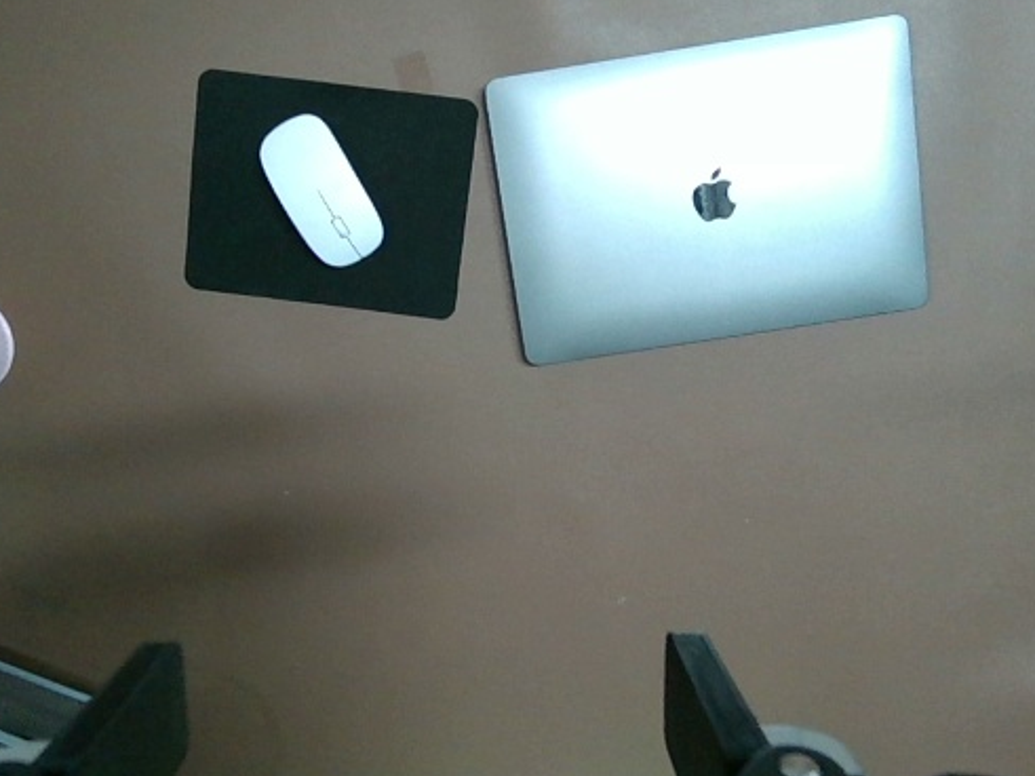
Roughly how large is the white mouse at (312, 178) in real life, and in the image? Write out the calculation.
Real span ≈ 11.4 cm
Edges: (281, 123), (359, 261)
Apparent span = √((359 - 281)² + (261 - 123)²) = 159 px
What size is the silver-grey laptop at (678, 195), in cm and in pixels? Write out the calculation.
Real span ≈ 30.3 cm
Edges: (504, 223), (916, 159)
Apparent span = √((916 - 504)² + (223 - 159)²) = 417 px
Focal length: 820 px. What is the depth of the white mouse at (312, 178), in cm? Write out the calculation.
Distance = focal length × real span / apparent span = 820 × 11.4 / 159 = 58.8 cm
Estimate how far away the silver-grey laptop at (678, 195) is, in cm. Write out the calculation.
Distance = focal length × real span / apparent span = 820 × 30.3 / 417 = 59.6 cm
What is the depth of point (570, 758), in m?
0.673
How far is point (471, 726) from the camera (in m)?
0.671
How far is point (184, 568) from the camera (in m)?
0.656
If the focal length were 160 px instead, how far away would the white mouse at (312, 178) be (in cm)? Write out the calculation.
Distance = focal length × real span / apparent span = 160 × 11.4 / 159 = 11.5 cm
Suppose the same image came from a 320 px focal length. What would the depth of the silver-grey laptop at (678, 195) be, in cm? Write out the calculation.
Distance = focal length × real span / apparent span = 320 × 30.3 / 417 = 23.3 cm
